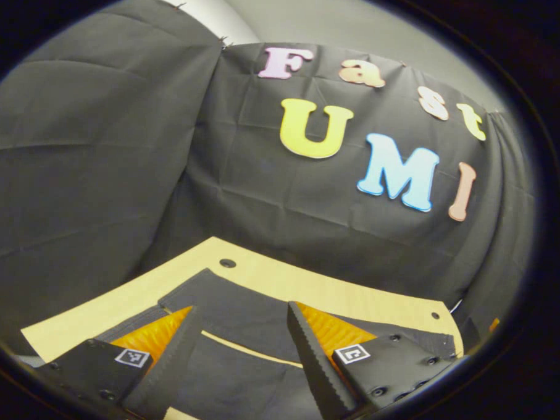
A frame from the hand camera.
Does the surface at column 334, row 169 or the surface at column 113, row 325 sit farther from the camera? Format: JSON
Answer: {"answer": "surface at column 334, row 169"}
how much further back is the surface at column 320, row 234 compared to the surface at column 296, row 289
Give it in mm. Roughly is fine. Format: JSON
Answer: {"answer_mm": 197}
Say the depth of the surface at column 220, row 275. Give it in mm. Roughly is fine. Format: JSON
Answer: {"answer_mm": 538}
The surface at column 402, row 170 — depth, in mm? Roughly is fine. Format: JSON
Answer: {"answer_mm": 688}
